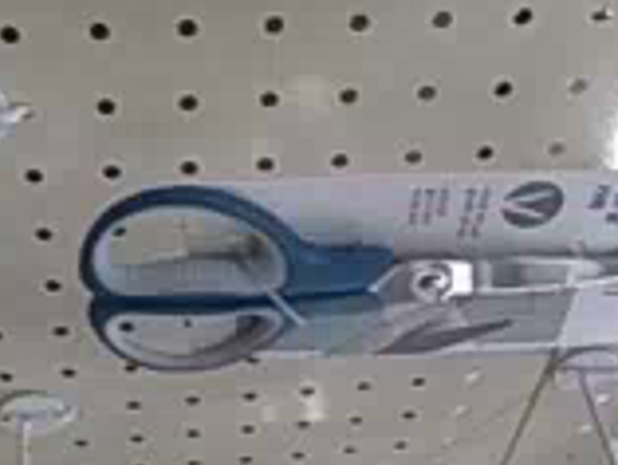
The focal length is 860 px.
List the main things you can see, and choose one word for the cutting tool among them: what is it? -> Scissors
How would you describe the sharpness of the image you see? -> Blurry and low resolution
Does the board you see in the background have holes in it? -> Yes, the board in the background has many holes in it.
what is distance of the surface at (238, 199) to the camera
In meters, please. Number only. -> 0.232
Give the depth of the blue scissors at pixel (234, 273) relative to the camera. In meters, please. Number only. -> 0.244
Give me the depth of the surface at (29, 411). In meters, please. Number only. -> 0.398
